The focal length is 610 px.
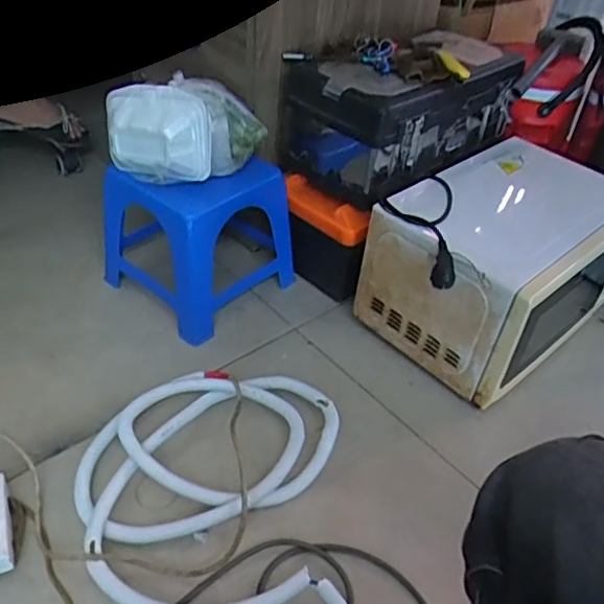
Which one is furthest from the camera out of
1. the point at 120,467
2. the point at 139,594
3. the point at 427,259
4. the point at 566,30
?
the point at 566,30

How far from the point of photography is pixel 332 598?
723mm

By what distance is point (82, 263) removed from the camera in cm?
125.0

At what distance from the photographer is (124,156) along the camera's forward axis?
985 millimetres

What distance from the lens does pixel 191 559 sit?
2.500ft

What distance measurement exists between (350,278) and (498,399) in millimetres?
342

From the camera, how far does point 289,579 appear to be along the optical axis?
0.737 meters

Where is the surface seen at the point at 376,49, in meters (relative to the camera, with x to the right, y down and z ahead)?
(0.136, -0.458, 1.106)

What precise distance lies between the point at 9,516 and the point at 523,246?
105.6 centimetres

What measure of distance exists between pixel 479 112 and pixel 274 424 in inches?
29.93

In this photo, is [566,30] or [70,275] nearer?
[70,275]

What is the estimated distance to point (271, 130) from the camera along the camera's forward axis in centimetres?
116.9

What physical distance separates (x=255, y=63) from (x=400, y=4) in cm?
44.3

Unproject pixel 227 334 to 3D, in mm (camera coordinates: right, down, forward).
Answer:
(-136, 60, 1109)

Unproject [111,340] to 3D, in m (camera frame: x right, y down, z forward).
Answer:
(-0.340, 0.068, 1.086)

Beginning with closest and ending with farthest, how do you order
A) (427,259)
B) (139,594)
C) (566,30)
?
(139,594) → (427,259) → (566,30)

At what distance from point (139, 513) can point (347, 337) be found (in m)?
0.473

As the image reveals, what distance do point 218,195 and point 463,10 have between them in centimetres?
86.9

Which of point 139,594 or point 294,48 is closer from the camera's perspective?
point 139,594

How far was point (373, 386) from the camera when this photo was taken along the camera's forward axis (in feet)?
3.385

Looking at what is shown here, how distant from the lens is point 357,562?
79.2 cm

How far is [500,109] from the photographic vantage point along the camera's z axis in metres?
1.260
